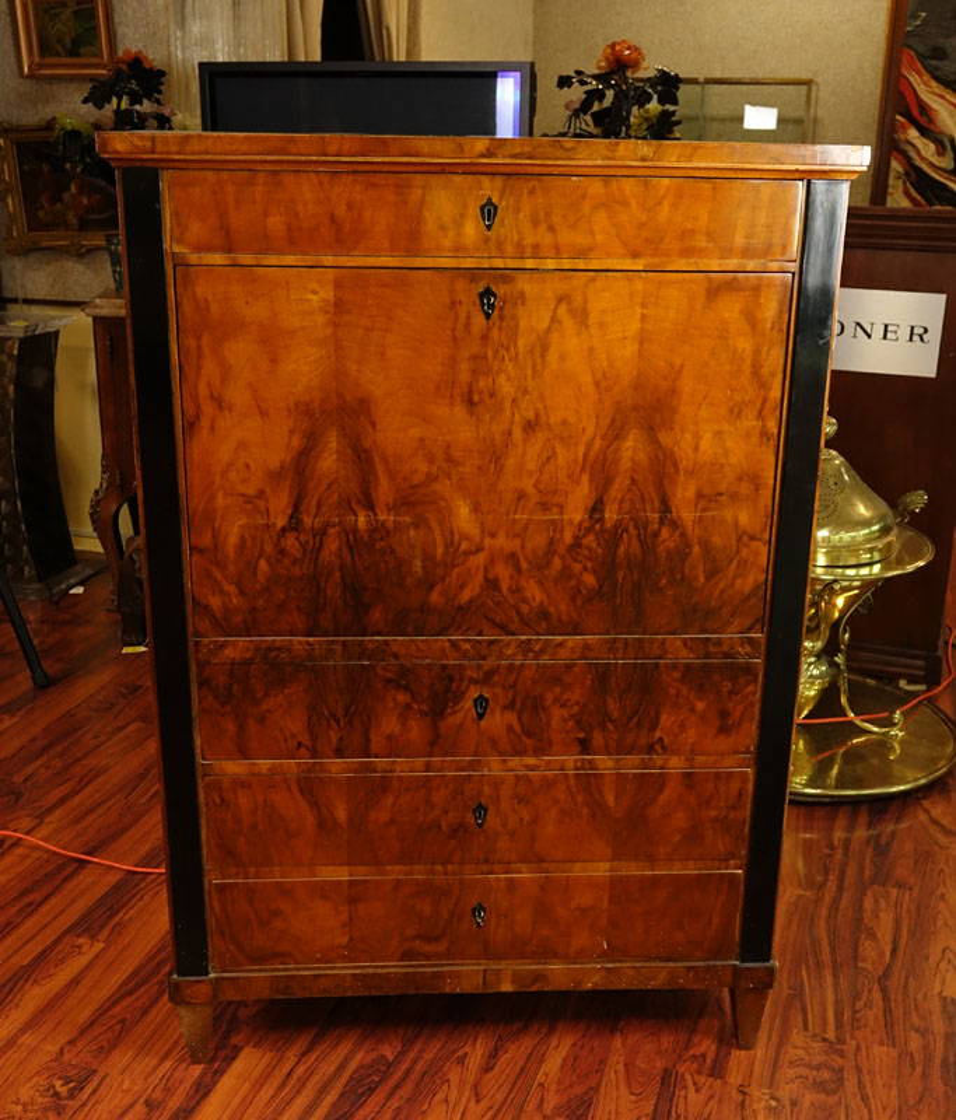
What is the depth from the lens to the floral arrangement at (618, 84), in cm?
350.6
